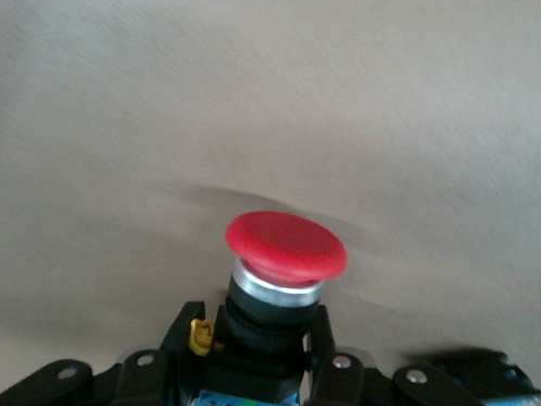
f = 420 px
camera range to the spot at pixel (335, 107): 15.5 centimetres
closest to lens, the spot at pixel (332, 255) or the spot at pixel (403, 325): the spot at pixel (332, 255)
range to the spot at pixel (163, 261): 17.3 centimetres
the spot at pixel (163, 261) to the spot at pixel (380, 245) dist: 8.7 centimetres
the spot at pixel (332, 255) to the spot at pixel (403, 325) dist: 6.6 centimetres
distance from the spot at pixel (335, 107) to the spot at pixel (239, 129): 3.7 centimetres
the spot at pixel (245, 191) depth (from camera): 16.4 centimetres
